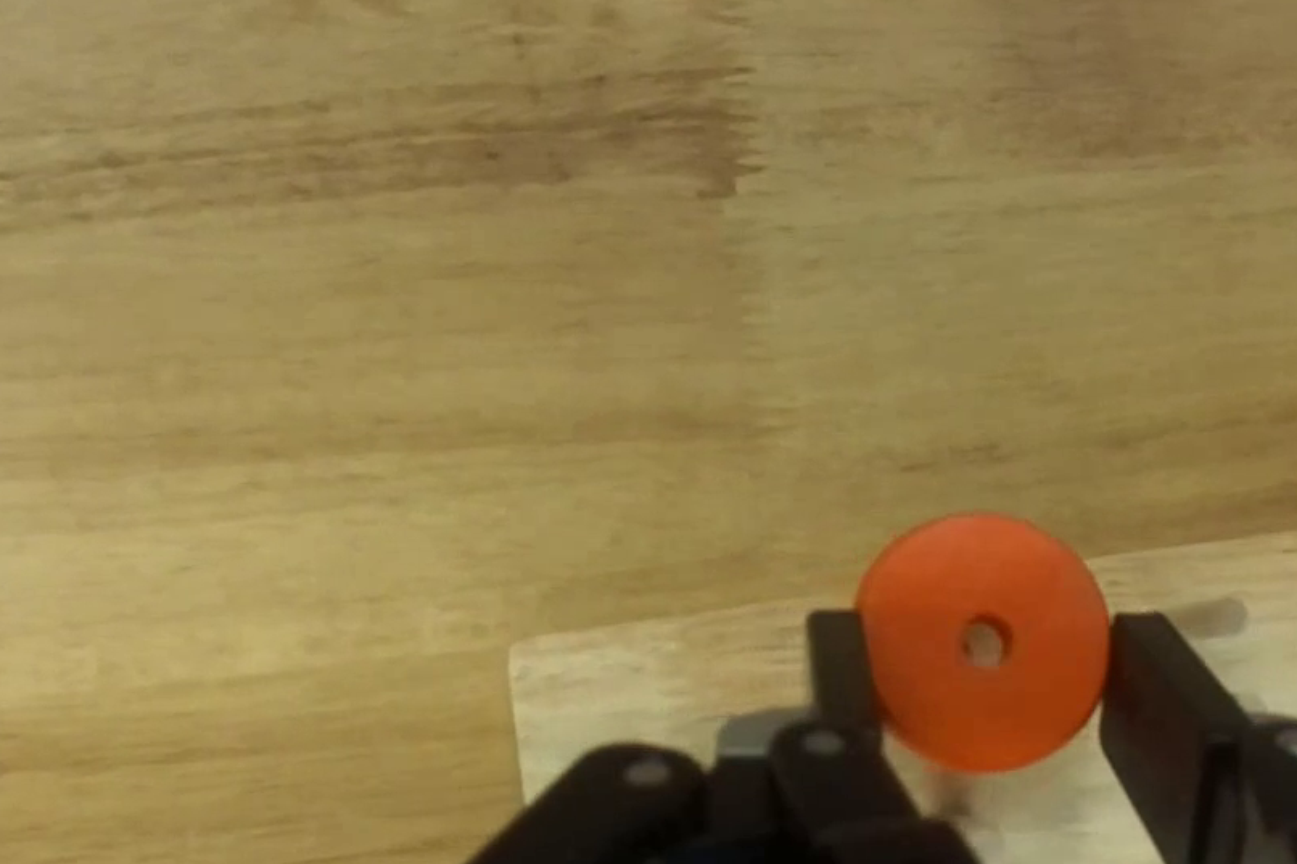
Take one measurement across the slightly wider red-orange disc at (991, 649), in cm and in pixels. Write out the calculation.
True size ≈ 3.5 cm
Edge pixels: (961, 516), (1018, 767)
Size in the image = √((1018 - 961)² + (767 - 516)²) = 257 px
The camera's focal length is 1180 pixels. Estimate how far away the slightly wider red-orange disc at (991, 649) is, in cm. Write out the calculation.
Depth = focal length × true size / size in the image = 1180 × 3.5 / 257 = 16.1 cm
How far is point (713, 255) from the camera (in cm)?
21.1
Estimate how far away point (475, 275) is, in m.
0.207
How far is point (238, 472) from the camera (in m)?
0.199
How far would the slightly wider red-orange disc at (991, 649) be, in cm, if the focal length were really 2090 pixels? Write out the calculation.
Depth = focal length × true size / size in the image = 2090 × 3.5 / 257 = 28.5 cm
